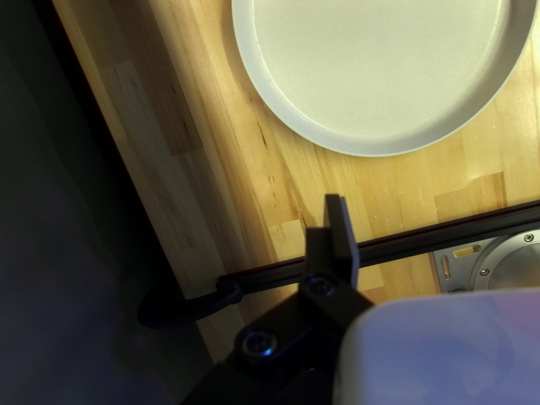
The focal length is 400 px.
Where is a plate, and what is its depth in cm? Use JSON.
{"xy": [377, 72], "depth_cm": 36.1}
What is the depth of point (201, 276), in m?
0.449
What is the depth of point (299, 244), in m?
0.430
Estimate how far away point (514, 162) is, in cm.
39.0
